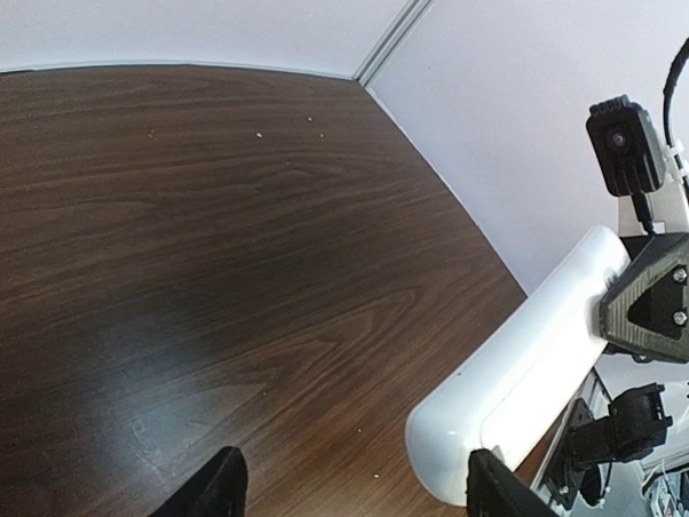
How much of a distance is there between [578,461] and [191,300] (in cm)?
50.6

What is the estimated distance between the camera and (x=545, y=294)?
0.13 metres

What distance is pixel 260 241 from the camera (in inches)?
14.30

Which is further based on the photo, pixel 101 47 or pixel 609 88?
pixel 609 88

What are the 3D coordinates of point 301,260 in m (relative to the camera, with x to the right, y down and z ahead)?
(-0.042, 0.002, 0.378)

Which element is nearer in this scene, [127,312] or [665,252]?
[665,252]

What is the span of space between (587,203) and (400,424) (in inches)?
18.86

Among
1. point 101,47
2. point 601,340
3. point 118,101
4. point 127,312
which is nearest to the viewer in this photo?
point 601,340

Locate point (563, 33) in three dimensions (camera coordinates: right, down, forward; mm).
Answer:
(363, -380, 499)

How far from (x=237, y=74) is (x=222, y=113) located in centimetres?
11.5

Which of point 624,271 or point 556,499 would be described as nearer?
point 624,271

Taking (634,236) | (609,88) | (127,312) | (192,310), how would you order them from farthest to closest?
(609,88) → (192,310) → (127,312) → (634,236)

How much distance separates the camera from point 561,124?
1.792ft

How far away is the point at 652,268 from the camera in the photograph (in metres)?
0.13

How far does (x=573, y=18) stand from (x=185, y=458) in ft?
2.52

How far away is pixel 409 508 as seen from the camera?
0.919 ft

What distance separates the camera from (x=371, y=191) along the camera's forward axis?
51.3cm

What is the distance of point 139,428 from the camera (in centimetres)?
21.5

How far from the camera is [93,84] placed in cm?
35.5

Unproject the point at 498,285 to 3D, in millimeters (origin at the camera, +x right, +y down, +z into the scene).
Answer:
(236, 40, 559)

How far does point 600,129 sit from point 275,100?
17.95 inches

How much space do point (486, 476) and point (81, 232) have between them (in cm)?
32.2

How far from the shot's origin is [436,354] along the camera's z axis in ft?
1.33
